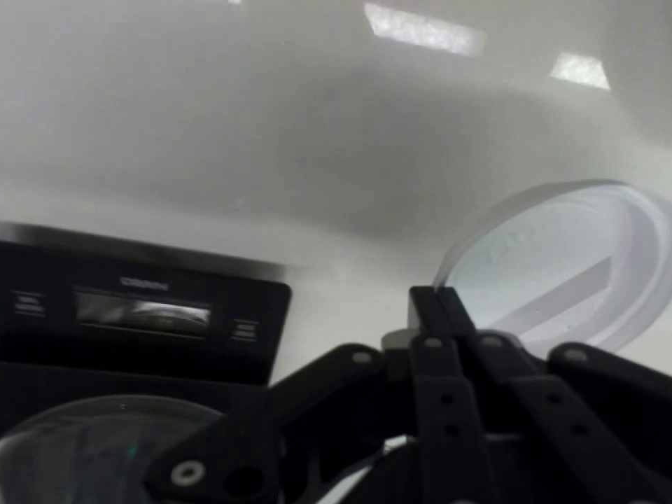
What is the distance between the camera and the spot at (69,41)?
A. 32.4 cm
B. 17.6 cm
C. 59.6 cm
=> B. 17.6 cm
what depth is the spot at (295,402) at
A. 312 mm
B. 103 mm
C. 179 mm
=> B. 103 mm
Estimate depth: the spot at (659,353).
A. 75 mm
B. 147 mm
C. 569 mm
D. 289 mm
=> D. 289 mm
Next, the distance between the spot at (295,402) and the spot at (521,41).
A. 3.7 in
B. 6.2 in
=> B. 6.2 in
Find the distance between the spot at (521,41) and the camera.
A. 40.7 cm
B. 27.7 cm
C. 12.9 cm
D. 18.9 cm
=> D. 18.9 cm
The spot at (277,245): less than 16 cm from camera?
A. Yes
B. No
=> B. No
